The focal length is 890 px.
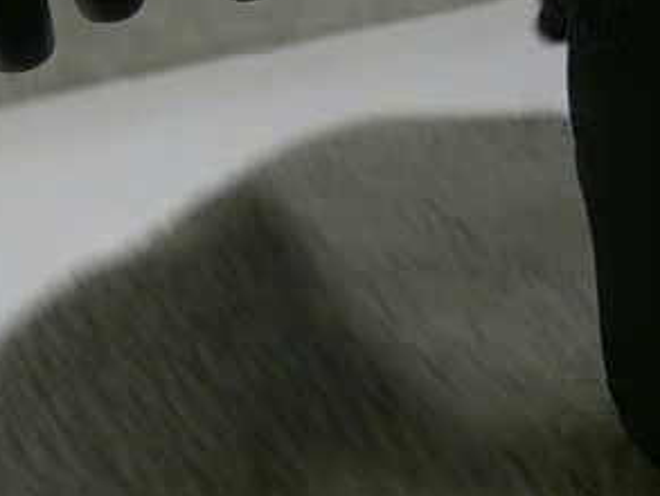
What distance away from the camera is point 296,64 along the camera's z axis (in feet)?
2.37

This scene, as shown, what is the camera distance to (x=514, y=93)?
2.126ft

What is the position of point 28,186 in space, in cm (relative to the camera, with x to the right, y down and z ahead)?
(-18.3, -3.7, 52.9)

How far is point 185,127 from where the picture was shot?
60.8cm

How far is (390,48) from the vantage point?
0.74 metres

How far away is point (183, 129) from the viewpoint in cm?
60.4

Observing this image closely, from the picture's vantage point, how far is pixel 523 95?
64.8cm

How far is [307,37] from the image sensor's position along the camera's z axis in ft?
2.53

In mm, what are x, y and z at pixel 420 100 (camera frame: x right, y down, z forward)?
(63, -104, 644)

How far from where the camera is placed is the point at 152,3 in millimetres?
700

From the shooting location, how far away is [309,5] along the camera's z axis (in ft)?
2.51
